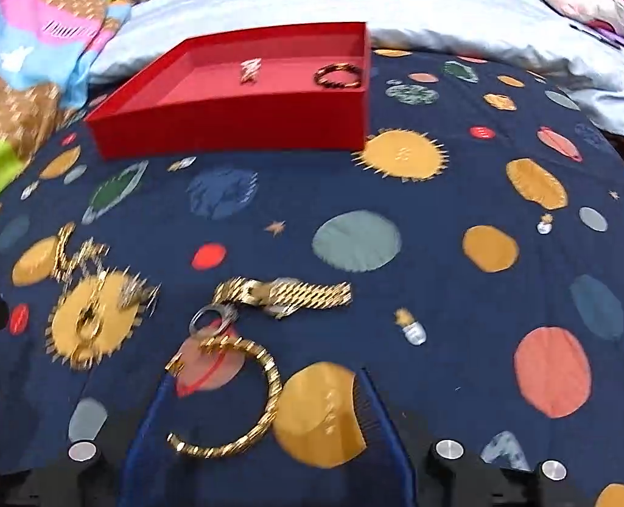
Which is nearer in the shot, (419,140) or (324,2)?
(419,140)

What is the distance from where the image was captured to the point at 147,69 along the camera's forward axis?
35.6cm

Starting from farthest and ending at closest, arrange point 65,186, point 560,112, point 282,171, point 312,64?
point 312,64 > point 560,112 > point 65,186 > point 282,171

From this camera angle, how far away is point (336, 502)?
0.406 feet

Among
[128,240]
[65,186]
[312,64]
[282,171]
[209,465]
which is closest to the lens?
[209,465]

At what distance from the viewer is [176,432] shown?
0.478ft

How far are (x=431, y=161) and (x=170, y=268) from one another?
19.6 cm

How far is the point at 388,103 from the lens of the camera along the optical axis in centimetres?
33.2

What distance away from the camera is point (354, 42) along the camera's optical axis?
1.365 ft

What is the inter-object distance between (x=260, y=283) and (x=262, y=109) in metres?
0.135

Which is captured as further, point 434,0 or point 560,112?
point 434,0

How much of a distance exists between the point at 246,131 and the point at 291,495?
0.796ft

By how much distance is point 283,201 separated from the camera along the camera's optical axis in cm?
24.5

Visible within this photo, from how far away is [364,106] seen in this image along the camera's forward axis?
246 mm

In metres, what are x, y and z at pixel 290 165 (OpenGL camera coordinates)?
(-0.015, 0.064, -0.270)

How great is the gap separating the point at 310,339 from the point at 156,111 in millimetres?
215

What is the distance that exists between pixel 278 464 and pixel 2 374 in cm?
17.9

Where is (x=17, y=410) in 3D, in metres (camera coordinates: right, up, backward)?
(-0.162, -0.086, -0.149)

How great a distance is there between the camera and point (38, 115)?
393 millimetres

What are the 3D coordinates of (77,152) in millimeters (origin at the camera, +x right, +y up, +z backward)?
(-249, 116, -341)

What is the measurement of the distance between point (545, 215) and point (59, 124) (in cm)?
57.3

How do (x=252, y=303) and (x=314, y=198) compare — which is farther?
(x=314, y=198)

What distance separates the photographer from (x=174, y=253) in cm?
22.2
